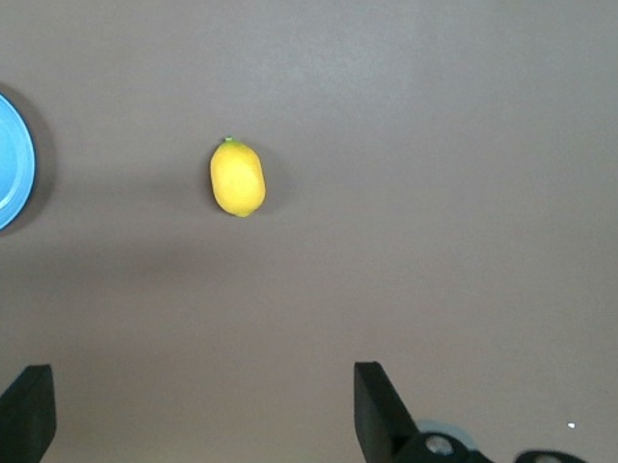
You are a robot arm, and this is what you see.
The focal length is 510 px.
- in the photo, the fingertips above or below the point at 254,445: above
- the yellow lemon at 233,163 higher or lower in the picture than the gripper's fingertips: higher
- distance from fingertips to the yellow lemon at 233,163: 41.3 cm
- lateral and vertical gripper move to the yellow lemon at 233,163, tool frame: right 0.9 cm; up 3.6 cm
